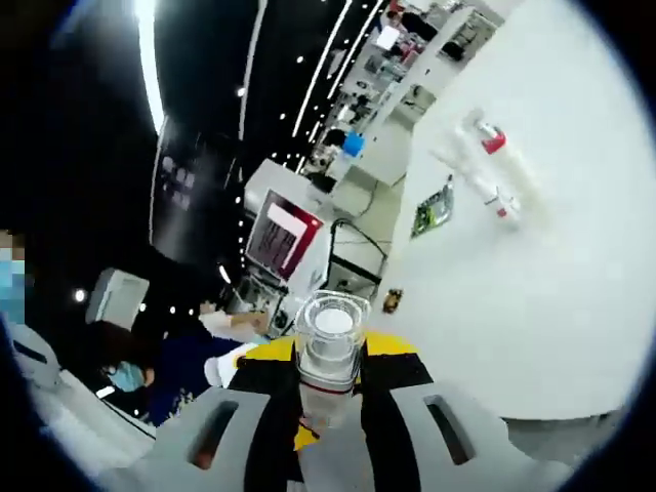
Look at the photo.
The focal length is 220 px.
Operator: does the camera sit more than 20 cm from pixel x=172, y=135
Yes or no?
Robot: yes
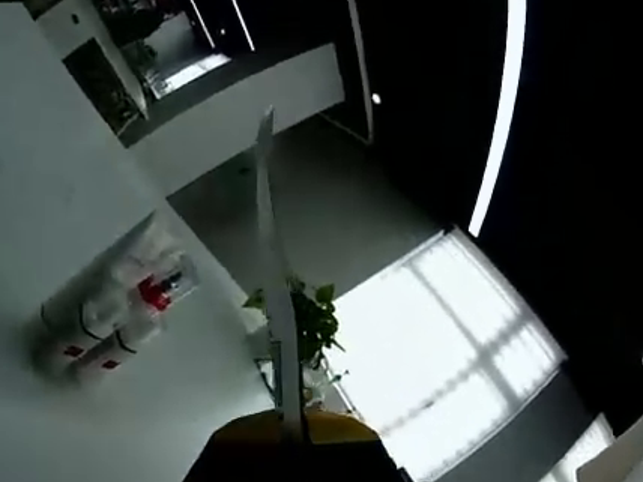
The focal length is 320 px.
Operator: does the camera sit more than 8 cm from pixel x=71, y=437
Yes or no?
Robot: yes
